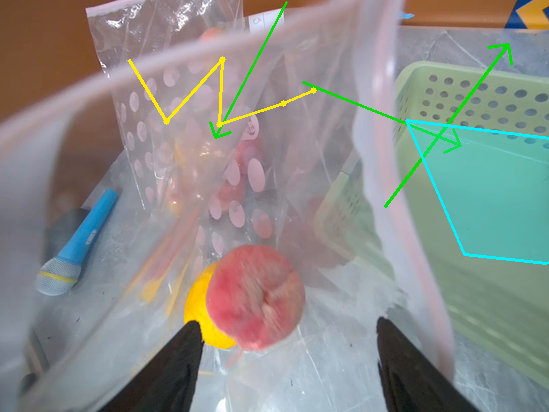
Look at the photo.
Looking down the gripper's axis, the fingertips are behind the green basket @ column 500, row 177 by 17.2 centimetres.
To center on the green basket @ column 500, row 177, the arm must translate right.
